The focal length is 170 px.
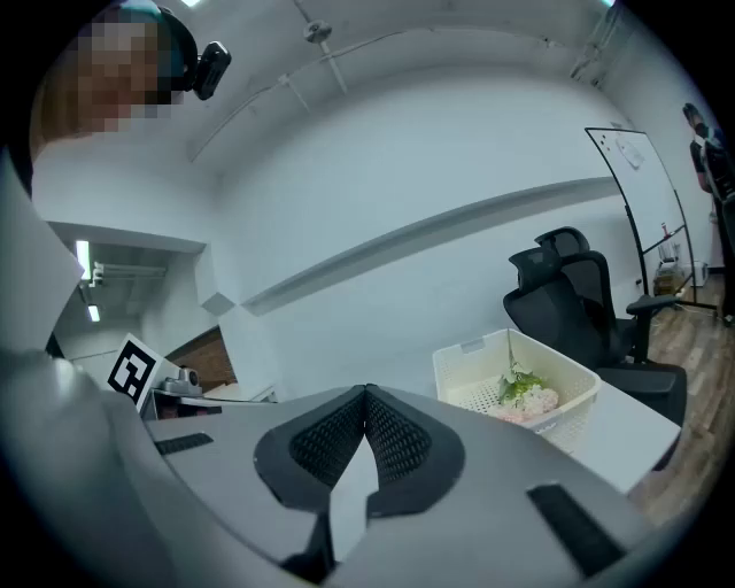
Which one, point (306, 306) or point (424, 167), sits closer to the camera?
point (424, 167)

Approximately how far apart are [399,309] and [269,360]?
1.268 metres

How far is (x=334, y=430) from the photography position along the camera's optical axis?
0.075m

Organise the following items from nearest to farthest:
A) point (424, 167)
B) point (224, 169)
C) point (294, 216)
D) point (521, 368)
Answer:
1. point (521, 368)
2. point (424, 167)
3. point (294, 216)
4. point (224, 169)

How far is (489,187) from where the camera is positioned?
89.0 cm

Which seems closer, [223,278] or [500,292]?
[500,292]

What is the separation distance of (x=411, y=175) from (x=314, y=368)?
163.0cm

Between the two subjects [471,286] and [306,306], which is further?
[306,306]

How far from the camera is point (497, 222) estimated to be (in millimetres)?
988

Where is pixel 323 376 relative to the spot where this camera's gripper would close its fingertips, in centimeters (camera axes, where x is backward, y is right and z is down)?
(-122.1, -35.1, 60.4)

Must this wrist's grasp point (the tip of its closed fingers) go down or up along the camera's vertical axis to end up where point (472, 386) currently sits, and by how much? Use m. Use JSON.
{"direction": "down", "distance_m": 0.226}

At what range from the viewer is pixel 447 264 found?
109.8 centimetres

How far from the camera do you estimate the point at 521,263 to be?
1.909 feet

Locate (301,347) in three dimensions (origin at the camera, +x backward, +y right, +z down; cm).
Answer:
(-137.2, -54.9, 43.1)

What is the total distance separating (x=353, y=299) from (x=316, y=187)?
900 millimetres

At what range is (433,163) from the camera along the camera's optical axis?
3.207ft

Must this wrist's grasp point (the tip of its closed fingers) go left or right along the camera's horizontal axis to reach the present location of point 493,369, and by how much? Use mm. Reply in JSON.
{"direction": "right", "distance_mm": 394}

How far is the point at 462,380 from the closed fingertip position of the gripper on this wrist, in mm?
522

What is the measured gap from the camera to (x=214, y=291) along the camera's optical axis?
121.6cm

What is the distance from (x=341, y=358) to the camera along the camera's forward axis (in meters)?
1.282

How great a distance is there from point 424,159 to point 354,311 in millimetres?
1205

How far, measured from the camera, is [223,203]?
1.446 metres

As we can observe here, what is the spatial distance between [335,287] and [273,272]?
0.514 meters

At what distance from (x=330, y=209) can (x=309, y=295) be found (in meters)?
0.675

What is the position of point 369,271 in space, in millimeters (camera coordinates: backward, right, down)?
(-1233, 15, -174)

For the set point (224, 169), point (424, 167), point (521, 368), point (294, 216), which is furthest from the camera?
point (224, 169)

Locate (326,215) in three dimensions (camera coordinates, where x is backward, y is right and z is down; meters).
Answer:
(-1.154, -0.287, -0.574)
